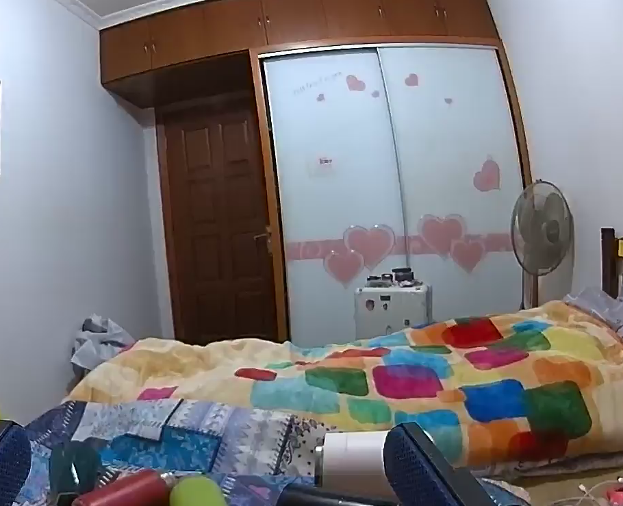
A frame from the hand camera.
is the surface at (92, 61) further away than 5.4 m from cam no
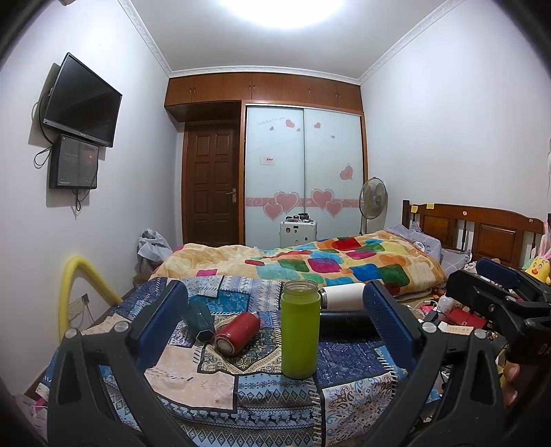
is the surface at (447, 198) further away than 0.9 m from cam yes
